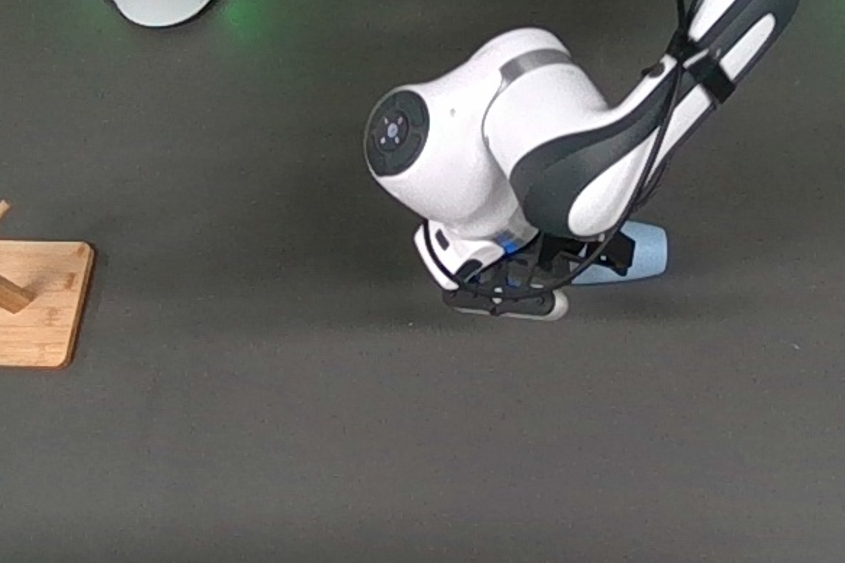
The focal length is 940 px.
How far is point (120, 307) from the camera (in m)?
1.128
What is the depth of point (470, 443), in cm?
105.5
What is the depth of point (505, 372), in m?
1.081
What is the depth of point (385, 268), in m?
1.133
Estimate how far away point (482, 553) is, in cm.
101.4
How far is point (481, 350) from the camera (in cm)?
109.3
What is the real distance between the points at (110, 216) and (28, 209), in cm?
10.8
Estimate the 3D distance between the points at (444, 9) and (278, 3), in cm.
22.7
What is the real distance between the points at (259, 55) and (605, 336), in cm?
59.1
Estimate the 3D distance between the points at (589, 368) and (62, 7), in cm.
87.6
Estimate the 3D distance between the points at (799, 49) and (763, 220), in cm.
24.8
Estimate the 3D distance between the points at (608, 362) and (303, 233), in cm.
40.3
